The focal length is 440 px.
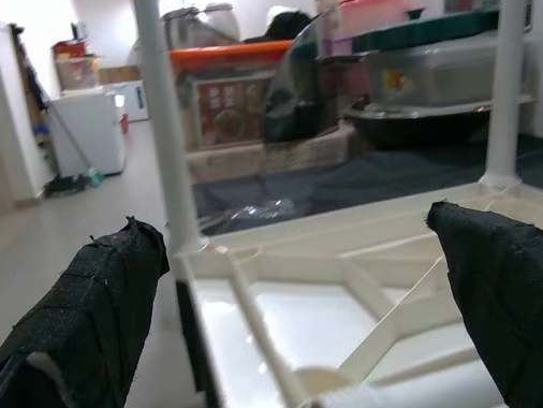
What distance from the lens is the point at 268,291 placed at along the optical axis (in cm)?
49.4

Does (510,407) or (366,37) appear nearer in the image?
(510,407)

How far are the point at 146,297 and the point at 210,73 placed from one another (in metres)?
1.21

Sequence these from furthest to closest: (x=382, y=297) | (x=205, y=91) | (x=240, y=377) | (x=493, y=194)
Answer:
(x=205, y=91) → (x=493, y=194) → (x=382, y=297) → (x=240, y=377)

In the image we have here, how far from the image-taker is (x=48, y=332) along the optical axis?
0.06 m

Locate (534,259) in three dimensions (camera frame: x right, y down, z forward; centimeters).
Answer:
(4.4, 0.9, 7.3)

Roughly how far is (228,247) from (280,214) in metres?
0.19

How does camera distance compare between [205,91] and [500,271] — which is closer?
[500,271]

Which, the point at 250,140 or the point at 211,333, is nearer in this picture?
the point at 211,333

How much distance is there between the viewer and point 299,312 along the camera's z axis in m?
0.45

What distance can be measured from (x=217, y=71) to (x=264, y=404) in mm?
1049

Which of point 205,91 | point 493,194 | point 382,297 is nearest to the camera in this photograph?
point 382,297

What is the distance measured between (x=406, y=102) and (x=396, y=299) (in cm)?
72.0

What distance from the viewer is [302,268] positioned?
19.93 inches

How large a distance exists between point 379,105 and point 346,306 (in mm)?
815

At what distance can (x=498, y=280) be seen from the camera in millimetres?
81

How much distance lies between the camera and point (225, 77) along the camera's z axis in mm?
1235

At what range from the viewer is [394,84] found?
3.534 ft

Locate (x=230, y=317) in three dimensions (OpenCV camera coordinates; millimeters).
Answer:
(-39, 108, 432)

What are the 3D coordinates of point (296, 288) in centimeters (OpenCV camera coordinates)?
(2.9, 9.3, 49.6)

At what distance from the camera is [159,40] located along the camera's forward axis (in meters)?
0.44

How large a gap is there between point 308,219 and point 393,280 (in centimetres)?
15.8

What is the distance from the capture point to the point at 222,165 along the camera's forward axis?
1.26 metres
